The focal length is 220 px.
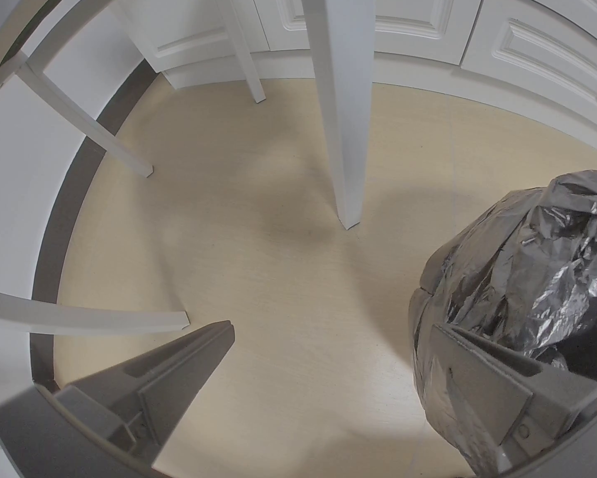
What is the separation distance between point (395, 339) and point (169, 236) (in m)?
0.440

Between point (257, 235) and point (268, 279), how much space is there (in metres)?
0.076

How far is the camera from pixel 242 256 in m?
0.357

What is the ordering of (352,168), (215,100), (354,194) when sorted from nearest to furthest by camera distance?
(352,168), (354,194), (215,100)

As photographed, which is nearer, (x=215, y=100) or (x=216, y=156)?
(x=216, y=156)

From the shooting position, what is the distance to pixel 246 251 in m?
0.357

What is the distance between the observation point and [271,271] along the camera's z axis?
33.9 centimetres

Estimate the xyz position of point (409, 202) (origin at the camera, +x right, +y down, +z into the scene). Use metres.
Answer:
(0.179, -0.057, 0.314)

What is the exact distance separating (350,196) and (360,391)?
0.894 feet

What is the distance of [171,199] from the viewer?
0.428 m

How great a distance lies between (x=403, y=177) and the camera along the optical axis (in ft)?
1.070

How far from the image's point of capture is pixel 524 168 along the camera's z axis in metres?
0.269

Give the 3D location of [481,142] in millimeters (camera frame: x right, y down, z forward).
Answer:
(357, -188, 304)

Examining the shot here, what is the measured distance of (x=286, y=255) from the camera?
0.340m

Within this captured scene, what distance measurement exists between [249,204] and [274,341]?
0.230 meters

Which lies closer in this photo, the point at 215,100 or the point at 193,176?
the point at 193,176

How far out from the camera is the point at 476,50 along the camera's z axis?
0.215 metres

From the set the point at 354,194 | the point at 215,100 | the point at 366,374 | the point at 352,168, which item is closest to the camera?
the point at 352,168

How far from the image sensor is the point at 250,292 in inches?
13.32

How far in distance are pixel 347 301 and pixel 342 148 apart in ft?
0.745

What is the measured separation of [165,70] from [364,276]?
75.9 cm

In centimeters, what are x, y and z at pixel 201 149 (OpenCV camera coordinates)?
(-22.4, -19.7, 44.6)

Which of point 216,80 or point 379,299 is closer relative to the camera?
point 379,299
